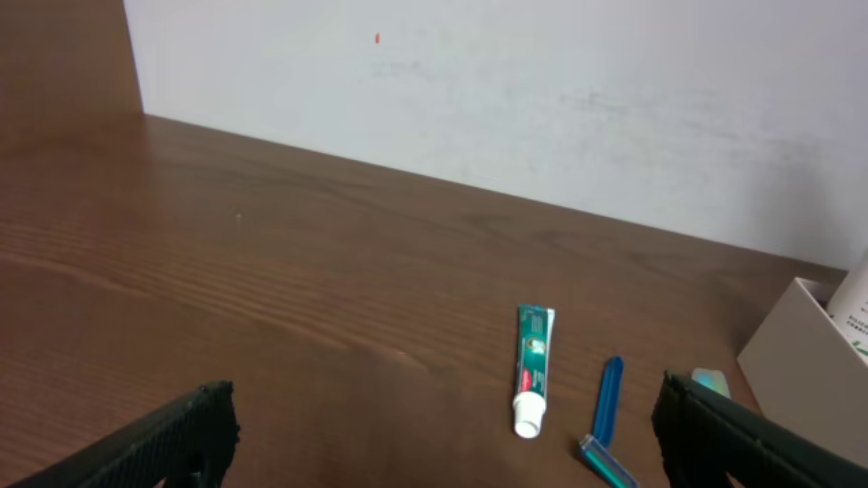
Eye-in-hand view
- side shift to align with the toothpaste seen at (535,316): right 8.2 cm
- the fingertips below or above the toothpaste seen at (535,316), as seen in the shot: below
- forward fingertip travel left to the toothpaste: 23.7 cm
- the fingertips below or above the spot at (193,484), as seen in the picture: above
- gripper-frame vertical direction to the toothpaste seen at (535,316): down
